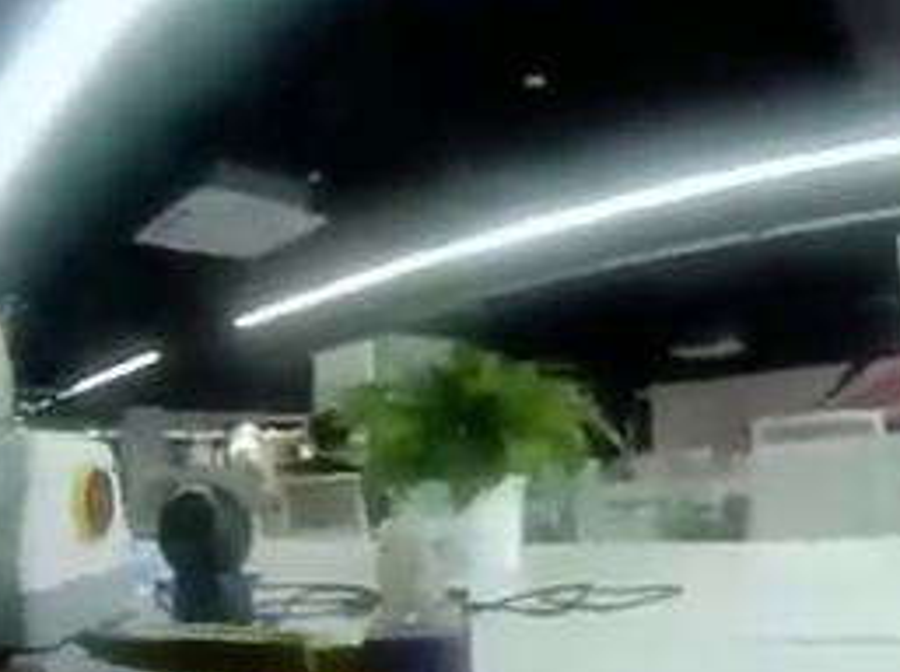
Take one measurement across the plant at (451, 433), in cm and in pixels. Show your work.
Real size ≈ 30.2 cm
Edge pixels: (367, 468), (574, 384)
Size in the image = √((574 - 367)² + (468 - 384)²) = 223 px
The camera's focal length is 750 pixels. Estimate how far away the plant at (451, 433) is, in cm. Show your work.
Distance = focal length × real size / size in the image = 750 × 30.2 / 223 = 101.6 cm
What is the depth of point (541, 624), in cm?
64.7
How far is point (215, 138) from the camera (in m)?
3.200
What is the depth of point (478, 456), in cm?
94.9
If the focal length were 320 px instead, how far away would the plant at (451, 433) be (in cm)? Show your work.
Distance = focal length × real size / size in the image = 320 × 30.2 / 223 = 43.3 cm
